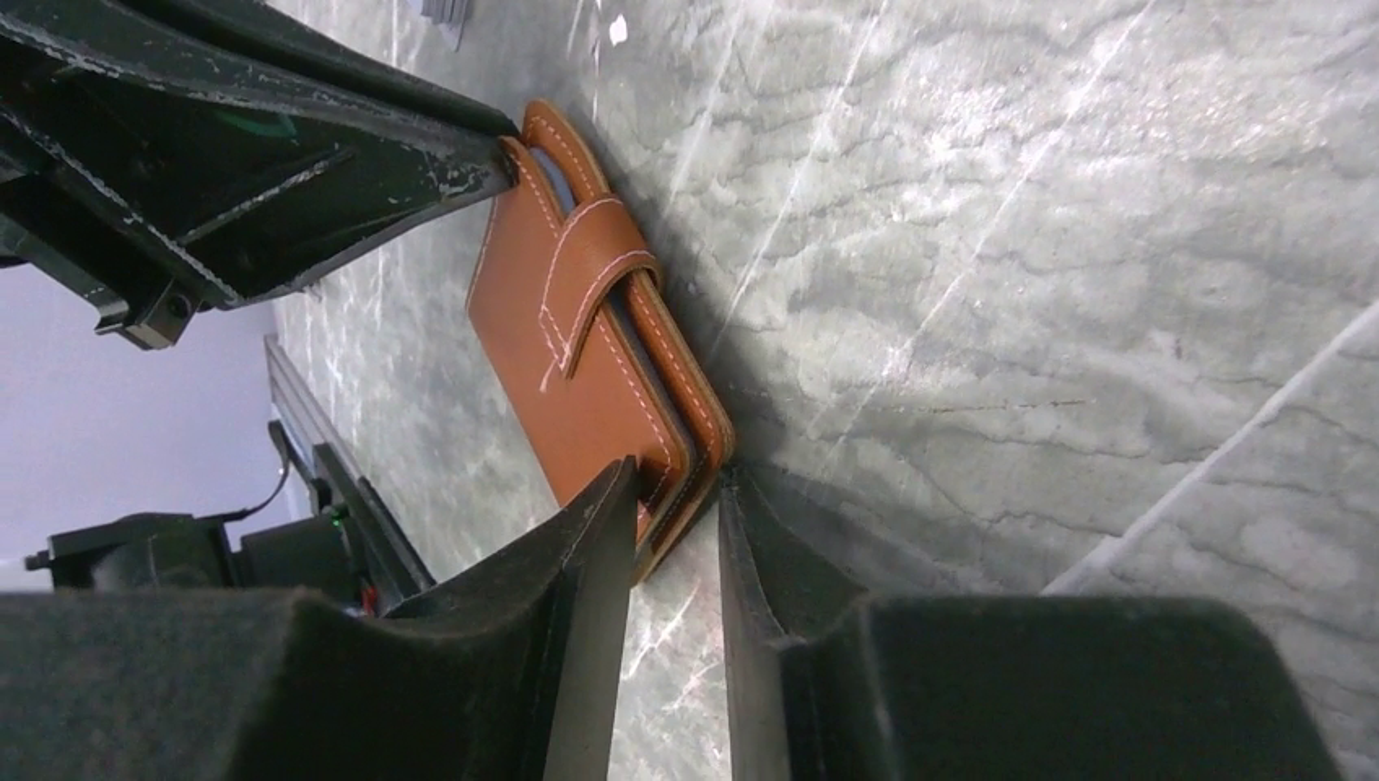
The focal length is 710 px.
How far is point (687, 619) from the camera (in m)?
0.181
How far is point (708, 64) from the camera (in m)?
0.137
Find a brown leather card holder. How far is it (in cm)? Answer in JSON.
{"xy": [610, 394], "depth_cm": 15.3}
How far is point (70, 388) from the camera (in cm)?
56.1
